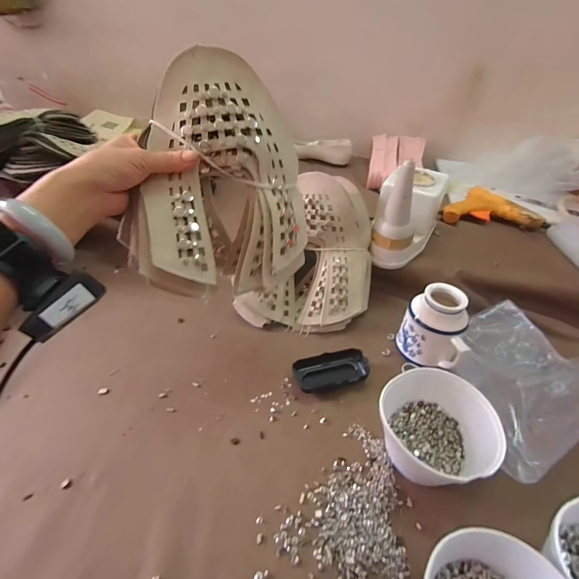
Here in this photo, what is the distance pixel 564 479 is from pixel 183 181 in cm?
60.9

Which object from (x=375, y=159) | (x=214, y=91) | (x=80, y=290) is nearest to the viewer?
(x=80, y=290)

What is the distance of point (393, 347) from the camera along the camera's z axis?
539 mm

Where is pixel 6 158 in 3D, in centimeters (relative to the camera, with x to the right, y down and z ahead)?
(-57.3, -26.6, 66.4)

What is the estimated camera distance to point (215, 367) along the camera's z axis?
0.502m

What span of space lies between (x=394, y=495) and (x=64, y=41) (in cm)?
146.5

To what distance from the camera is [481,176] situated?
83.8 cm

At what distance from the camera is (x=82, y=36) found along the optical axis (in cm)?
105.0

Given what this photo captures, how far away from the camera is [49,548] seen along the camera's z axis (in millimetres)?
336

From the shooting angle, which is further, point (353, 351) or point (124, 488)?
point (353, 351)

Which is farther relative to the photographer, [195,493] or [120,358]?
[120,358]

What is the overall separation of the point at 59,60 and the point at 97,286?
1.179 m

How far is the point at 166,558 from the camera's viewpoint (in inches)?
13.08

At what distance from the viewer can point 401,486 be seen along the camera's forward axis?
38.6cm

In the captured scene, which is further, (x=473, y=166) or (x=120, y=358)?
(x=473, y=166)

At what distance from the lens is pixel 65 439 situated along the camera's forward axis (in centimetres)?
41.7

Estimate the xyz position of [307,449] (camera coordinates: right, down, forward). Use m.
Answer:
(0.023, 0.203, 0.416)

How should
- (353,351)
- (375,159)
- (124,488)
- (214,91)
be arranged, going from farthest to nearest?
(375,159) > (353,351) > (124,488) > (214,91)

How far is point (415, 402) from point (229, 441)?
249 millimetres

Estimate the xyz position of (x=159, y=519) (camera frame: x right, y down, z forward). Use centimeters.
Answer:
(-14.0, 24.8, 35.4)

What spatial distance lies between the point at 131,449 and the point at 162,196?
12.30 inches

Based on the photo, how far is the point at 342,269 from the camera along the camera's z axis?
1.822 feet

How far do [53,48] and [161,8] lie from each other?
0.362m
